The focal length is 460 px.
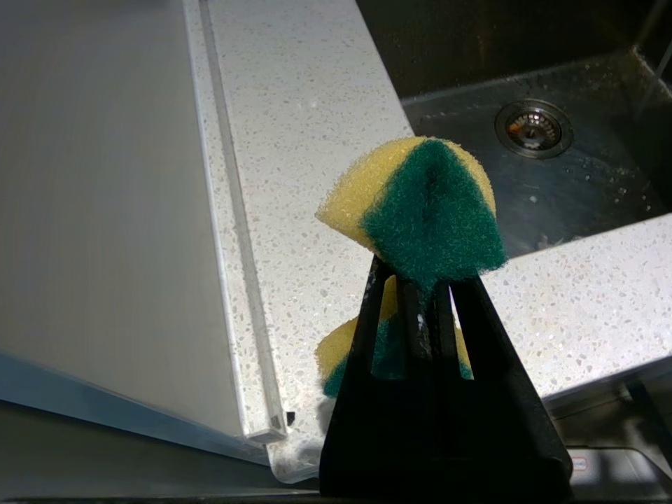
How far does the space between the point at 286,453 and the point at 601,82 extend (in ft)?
2.448

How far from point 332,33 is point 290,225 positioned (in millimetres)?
244

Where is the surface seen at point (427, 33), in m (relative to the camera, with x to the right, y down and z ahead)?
(0.128, -0.305, 0.627)

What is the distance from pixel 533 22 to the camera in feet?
2.105

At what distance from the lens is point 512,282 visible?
1.030 feet

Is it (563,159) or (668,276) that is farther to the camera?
(563,159)

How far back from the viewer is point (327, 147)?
40.2 cm

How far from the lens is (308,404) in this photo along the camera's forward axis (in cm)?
29.3

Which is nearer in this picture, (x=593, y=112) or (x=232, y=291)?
(x=232, y=291)

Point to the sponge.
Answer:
(423, 204)

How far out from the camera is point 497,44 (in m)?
0.663

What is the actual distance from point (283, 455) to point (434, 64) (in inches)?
23.21

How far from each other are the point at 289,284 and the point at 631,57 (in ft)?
2.433

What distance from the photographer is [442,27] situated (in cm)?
62.3

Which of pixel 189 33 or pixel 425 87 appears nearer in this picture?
pixel 189 33

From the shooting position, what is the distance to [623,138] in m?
0.651

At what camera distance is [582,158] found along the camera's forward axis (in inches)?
25.33

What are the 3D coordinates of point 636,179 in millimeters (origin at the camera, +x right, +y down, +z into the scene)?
(431, -104, 613)
